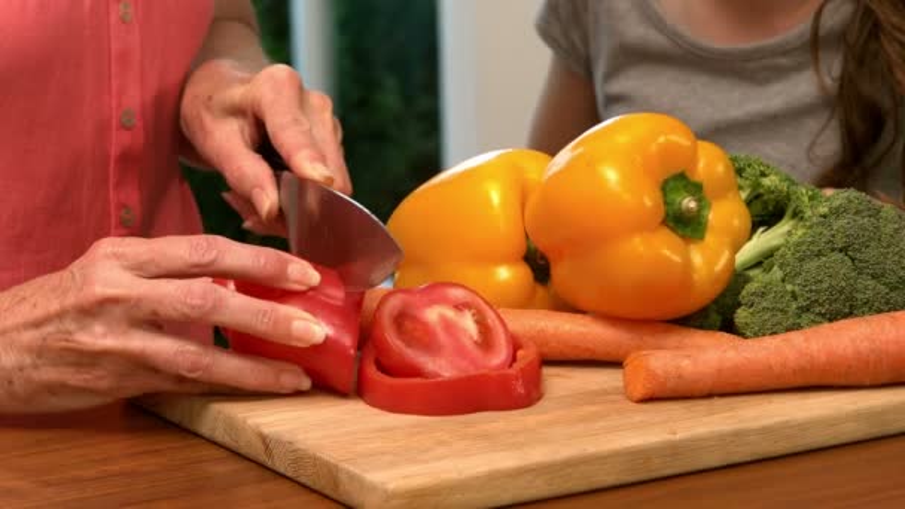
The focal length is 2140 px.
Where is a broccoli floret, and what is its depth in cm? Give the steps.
Position in the image: (808, 258)
Edge pixels: (678, 320), (904, 231)
Size in the image = sqrt((904 - 678)^2 + (320 - 231)^2) = 243 px
Actual size ≈ 10.3 cm
Depth = focal length * actual size / size in the image = 2140 * 10.3 / 243 = 90.7 cm
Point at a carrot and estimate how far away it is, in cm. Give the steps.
Position in the image: (602, 335)
Edge pixels: (509, 329), (736, 338)
Size in the image = sqrt((736 - 509)^2 + (338 - 329)^2) = 227 px
Actual size ≈ 9.5 cm
Depth = focal length * actual size / size in the image = 2140 * 9.5 / 227 = 89.6 cm
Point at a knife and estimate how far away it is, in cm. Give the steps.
Position in the image: (334, 228)
Edge pixels: (258, 149), (387, 277)
Size in the image = sqrt((387 - 258)^2 + (277 - 149)^2) = 182 px
Actual size ≈ 7.2 cm
Depth = focal length * actual size / size in the image = 2140 * 7.2 / 182 = 84.7 cm
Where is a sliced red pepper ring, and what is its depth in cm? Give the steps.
Position in the image: (454, 387)
Edge pixels: (359, 392), (541, 383)
Size in the image = sqrt((541 - 359)^2 + (392 - 383)^2) = 182 px
Actual size ≈ 6.9 cm
Depth = focal length * actual size / size in the image = 2140 * 6.9 / 182 = 81.1 cm
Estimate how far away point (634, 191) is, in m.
0.893
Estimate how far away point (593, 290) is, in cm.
90.1
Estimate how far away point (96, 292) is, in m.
0.799
